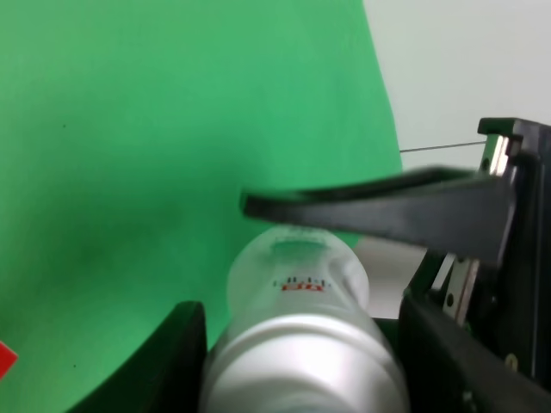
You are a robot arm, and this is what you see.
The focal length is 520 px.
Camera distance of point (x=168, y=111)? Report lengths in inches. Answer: 16.3 inches
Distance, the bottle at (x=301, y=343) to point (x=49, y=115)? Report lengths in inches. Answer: 11.8 inches
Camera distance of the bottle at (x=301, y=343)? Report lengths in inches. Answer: 3.7 inches
